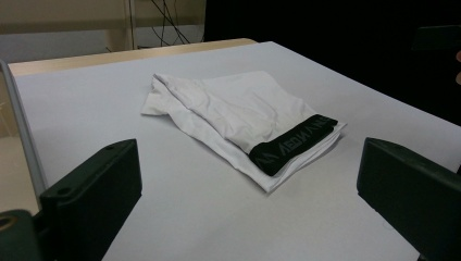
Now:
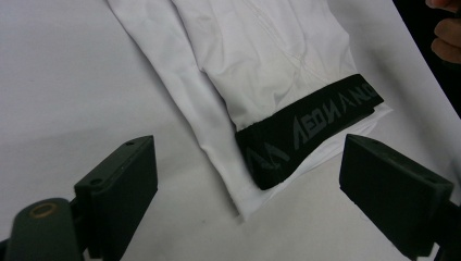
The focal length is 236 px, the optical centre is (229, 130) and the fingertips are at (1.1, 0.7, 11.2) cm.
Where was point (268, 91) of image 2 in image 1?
[259, 136]
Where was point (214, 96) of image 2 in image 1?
[234, 146]
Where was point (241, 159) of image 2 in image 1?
[255, 166]
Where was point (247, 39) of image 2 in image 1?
[242, 120]
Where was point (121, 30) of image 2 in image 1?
[186, 136]
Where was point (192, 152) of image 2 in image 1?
[232, 171]
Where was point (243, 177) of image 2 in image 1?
[259, 173]
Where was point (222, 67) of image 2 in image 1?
[233, 133]
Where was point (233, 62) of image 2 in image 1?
[237, 130]
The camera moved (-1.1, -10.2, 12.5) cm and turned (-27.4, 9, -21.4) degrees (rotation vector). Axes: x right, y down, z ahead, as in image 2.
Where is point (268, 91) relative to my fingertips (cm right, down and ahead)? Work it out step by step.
Match in image 1: (259, 136)
Lens distortion: small
With the camera's turn undone = (259, 136) rotated by (27.4, -9, 21.4) degrees = (241, 23)
Disparity in y = 23 - 91 = -68 px
Pixels from centre = 23 - 130 = -107 px
Depth = (focal length * move down - pixels from centre * move ahead) / disparity = (236 * (-10.2) - (-107) * 12.5) / (-68) = (-2407.2 - (-1337.5)) / (-68) = -1069.7 / (-68) = 15.7 cm
Right of the camera = (x - centre x) * depth / focal length = (268 - 229) * 15.7 / 236 = 2.6 cm
Down from the camera = (y - centre y) * depth / focal length = (91 - 130) * 15.7 / 236 = -2.6 cm
From the fingertips = (right, down, depth) - fingertips = (2.6, -2.6, 15.7) - (1.1, 0.7, 11.2) = (1.5, -3.3, 4.5) cm
Is that point where the fingertips would close? no
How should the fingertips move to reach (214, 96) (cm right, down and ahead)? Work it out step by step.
Match in image 1: (234, 146)
Lens distortion: small
With the camera's turn undone = (234, 146) rotated by (27.4, -9, 21.4) degrees = (212, 23)
Disparity in y = 23 - 96 = -73 px
Pixels from centre = 23 - 130 = -107 px
Depth = (focal length * move down - pixels from centre * move ahead) / disparity = (236 * (-10.2) - (-107) * 12.5) / (-73) = (-2407.2 - (-1337.5)) / (-73) = -1069.7 / (-73) = 14.7 cm
Right of the camera = (x - centre x) * depth / focal length = (214 - 229) * 14.7 / 236 = -0.9 cm
Down from the camera = (y - centre y) * depth / focal length = (96 - 130) * 14.7 / 236 = -2.1 cm
From the fingertips = (right, down, depth) - fingertips = (-0.9, -2.1, 14.7) - (1.1, 0.7, 11.2) = (-2.0, -2.8, 3.5) cm
Is that point where the fingertips would close? no
